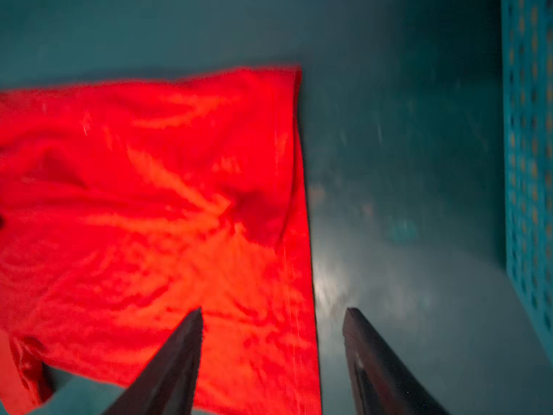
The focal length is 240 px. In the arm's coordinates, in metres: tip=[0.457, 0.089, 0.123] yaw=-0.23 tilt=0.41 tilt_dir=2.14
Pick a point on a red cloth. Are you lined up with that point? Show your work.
Red cloth: pixel (141, 183)
Spot straight below the gripper: (305, 232)
Offset right in the image ≈ -0.157 m
Offset up in the image ≈ 0.030 m
Image right, in the arm's axes = (cos(yaw), sin(yaw)) = (cos(-0.23), sin(-0.23)) = (0.974, -0.228)
Image up, in the arm's axes = (-sin(yaw), cos(yaw)) = (0.228, 0.974)
Move = offset right × image right + offset up × image up = -0.157 × (0.974, -0.228) + 0.030 × (0.228, 0.974) = (-0.146, 0.065) m
Goal = tip + move = (0.457, 0.089) + (-0.146, 0.065) = (0.311, 0.154) m
Length of the move = √((-0.146)² + 0.065²) = 0.160 m
Lined up (within 0.02 m)? 0.160 ≥ 0.02, so no
